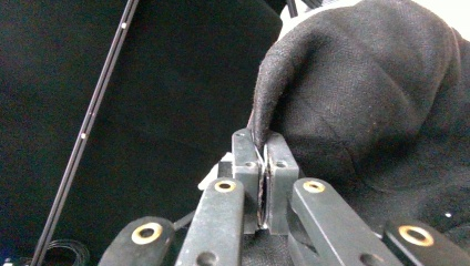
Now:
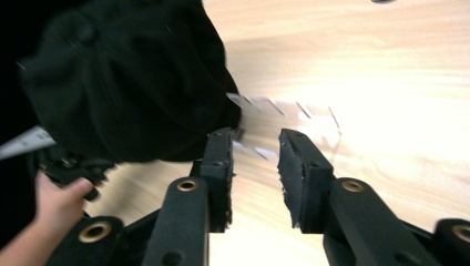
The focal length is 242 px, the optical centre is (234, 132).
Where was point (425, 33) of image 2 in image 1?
out of view
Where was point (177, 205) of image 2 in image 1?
on the gripper
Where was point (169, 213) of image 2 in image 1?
on the gripper
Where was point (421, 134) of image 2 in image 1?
out of view
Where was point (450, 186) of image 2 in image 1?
out of view
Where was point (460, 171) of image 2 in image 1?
out of view
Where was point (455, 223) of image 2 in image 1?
on the gripper
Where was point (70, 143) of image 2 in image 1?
moved
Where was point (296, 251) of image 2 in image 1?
out of view
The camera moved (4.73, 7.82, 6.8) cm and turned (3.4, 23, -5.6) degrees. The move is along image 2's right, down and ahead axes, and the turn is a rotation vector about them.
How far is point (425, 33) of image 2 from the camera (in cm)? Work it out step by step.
In image 1: out of view, so can't triangulate
Depth: about 29.3 cm
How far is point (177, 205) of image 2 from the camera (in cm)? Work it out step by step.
In image 1: it moves with the camera, so can't triangulate
Depth: about 6.3 cm
